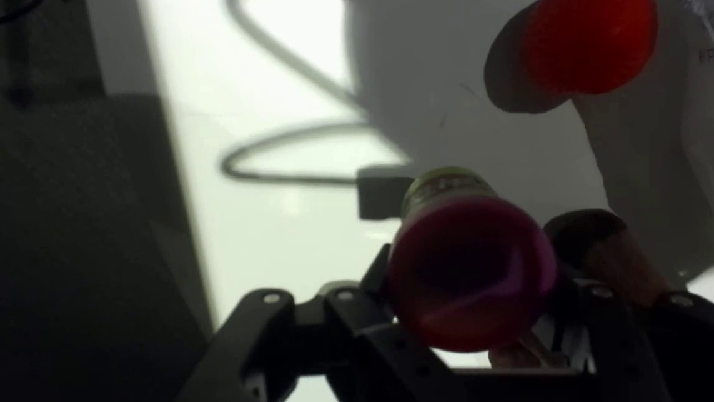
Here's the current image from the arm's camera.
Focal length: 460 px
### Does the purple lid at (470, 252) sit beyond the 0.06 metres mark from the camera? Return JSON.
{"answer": true}

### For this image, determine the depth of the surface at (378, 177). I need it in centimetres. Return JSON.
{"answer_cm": 22.9}

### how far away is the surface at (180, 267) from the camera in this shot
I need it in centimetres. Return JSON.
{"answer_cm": 26.9}

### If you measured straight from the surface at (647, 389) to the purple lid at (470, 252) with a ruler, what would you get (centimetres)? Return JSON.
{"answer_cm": 5.8}

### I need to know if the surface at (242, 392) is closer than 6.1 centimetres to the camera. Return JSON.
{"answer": false}

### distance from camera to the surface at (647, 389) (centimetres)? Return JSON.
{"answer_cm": 8.0}

